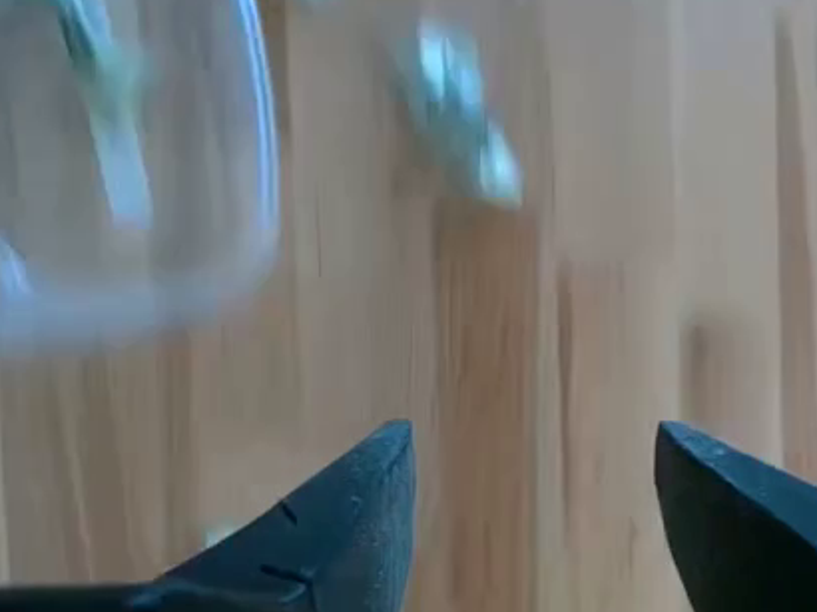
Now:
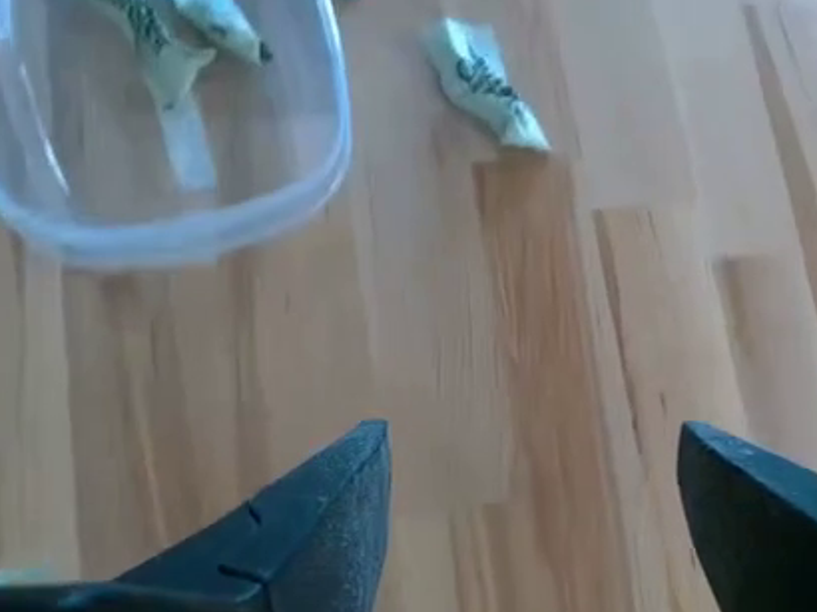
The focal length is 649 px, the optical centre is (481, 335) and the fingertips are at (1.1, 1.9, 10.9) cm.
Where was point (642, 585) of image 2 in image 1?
out of view
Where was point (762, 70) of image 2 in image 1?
[781, 106]
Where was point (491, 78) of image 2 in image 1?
[463, 110]
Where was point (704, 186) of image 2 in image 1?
[686, 240]
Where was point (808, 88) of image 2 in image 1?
out of view
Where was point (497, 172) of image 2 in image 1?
[457, 215]
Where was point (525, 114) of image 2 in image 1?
[495, 152]
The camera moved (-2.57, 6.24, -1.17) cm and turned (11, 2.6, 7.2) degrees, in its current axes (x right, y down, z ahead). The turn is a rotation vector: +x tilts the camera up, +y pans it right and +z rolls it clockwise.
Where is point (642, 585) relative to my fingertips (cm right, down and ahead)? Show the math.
Same point in image 1: out of view, so can't triangulate
Depth ≈ 21.8 cm
Right of the camera = (x - centre x) * depth / focal length = (642 - 481) * 21.8 / 649 = 5.4 cm
Down from the camera = (y - centre y) * depth / focal length = (585 - 335) * 21.8 / 649 = 8.4 cm
From the fingertips = (right, down, depth) - fingertips = (5.4, 8.4, 21.8) - (1.1, 1.9, 10.9) = (4.3, 6.5, 10.9) cm
Between the fingers? no
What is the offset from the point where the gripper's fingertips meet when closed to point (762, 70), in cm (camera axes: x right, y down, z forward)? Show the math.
Same point in image 1: (781, 106)
Lens distortion: small
Corrected for the turn = (781, 106) rotated by (-11, -2.6, -7.2) degrees = (711, 210)
Disparity in y = 210 - 70 = 140 px
Pixels from centre = 210 - 335 = -125 px
Depth = (focal length * move down - pixels from centre * move ahead) / disparity = (649 * 6.24 - (-125) * (-1.17)) / 140 = (4049.76 - 146.25) / 140 = 3903.51 / 140 = 27.9 cm
Right of the camera ≈ 12.2 cm
Down from the camera ≈ -11.5 cm
From the fingertips = (right, down, depth) - fingertips = (12.2, -11.5, 27.9) - (1.1, 1.9, 10.9) = (11.1, -13.4, 17.0) cm
Between the fingers? no
